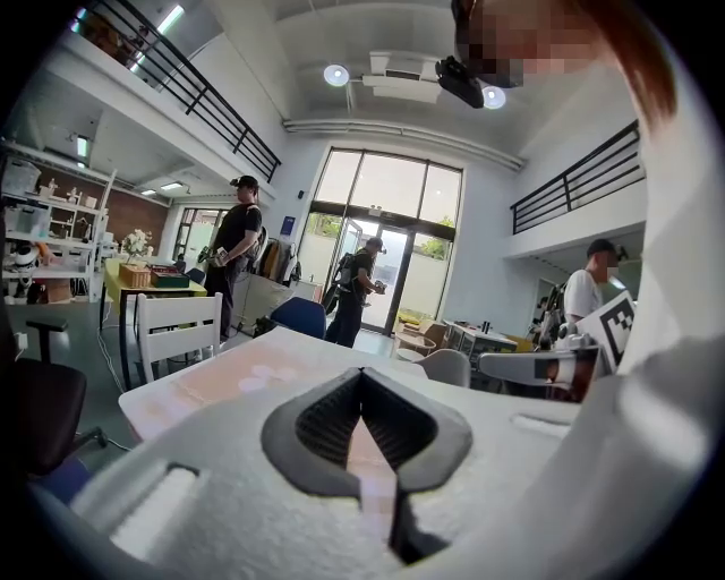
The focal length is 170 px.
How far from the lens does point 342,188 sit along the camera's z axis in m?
3.964

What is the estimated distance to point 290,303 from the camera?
1.269m

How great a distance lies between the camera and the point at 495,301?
3.218 meters

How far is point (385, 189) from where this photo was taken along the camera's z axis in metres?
3.815

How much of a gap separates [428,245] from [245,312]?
13.310 ft

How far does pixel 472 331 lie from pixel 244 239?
121.78 inches

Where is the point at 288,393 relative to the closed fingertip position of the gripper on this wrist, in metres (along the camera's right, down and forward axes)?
(-0.197, 0.227, 0.268)

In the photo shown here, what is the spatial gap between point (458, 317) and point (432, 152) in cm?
392.6

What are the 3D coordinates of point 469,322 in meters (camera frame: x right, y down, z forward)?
(2.324, 0.800, 3.300)

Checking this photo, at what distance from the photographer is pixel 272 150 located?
341.9 centimetres

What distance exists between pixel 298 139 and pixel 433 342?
591.0 cm

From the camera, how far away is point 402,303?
147.85 inches

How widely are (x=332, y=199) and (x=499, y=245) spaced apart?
13.429 ft

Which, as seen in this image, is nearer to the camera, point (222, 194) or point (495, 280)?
point (495, 280)

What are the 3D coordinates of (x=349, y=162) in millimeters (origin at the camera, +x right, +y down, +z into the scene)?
(-328, -3260, 3962)

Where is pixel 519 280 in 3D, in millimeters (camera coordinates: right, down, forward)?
(3627, -114, 3122)

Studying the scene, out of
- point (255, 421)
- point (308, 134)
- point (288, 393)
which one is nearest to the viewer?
point (255, 421)

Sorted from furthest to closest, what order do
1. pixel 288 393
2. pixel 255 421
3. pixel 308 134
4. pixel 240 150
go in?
pixel 308 134
pixel 240 150
pixel 288 393
pixel 255 421

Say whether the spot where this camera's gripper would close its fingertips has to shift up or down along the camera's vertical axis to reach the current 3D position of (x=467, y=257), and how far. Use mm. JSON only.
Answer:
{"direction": "up", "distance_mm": 649}

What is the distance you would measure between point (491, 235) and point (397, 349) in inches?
128.24

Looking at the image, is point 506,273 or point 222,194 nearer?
point 506,273

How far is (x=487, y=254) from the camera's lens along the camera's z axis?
10.666ft

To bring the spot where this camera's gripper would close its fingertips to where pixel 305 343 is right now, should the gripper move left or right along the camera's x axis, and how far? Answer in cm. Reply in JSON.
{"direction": "left", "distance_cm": 25.2}

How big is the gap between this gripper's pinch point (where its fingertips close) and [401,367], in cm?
67.0

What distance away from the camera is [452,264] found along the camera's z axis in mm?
3378

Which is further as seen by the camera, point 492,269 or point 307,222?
point 307,222

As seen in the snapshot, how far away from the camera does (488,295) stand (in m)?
3.243
